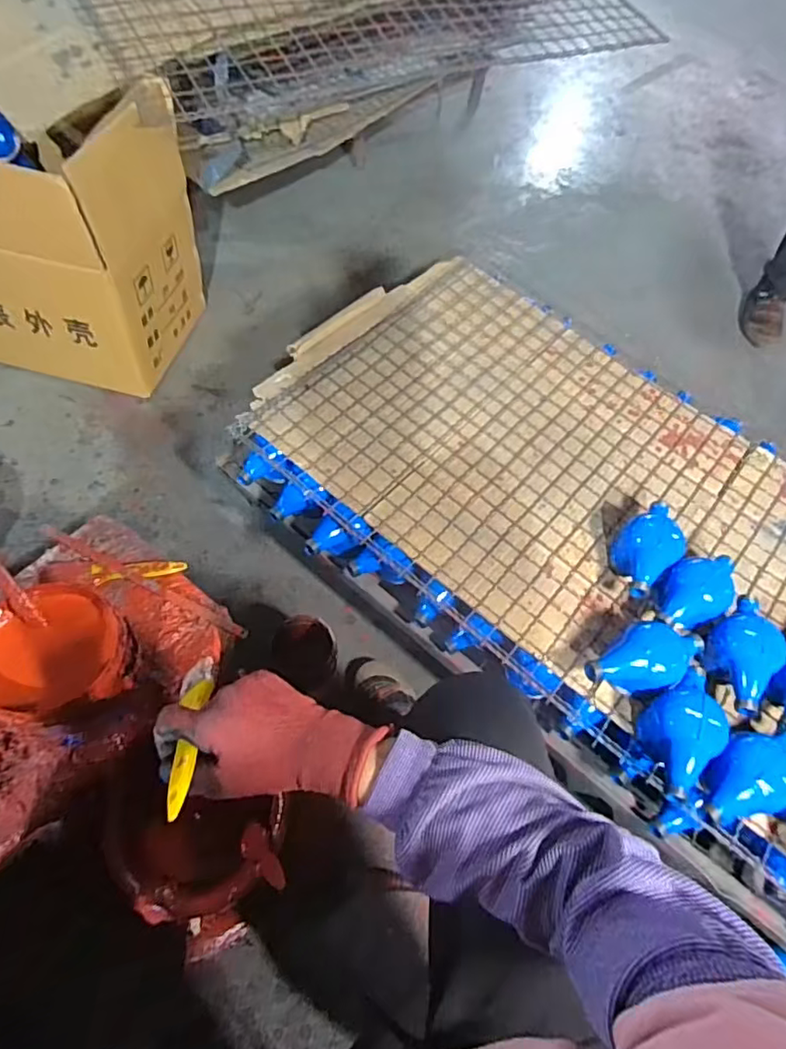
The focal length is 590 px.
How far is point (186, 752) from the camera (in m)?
0.431
